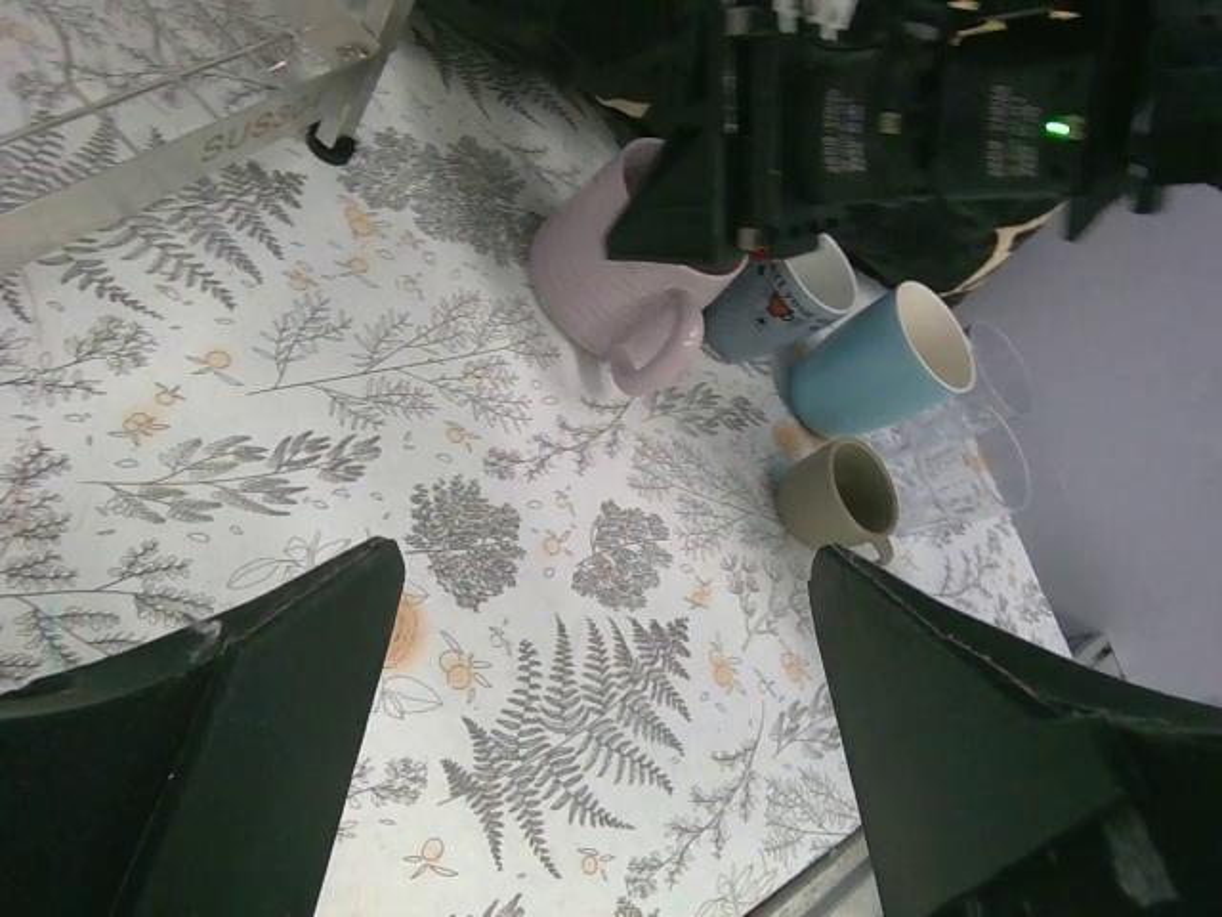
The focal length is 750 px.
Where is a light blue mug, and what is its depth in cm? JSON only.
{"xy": [898, 362], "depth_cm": 46.9}
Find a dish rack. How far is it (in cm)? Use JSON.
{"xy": [128, 96], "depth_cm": 32.5}
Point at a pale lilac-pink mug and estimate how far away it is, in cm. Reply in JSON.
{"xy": [613, 306], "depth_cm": 40.2}
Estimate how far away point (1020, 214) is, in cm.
56.9
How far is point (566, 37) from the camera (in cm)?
41.1
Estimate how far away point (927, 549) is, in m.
0.579
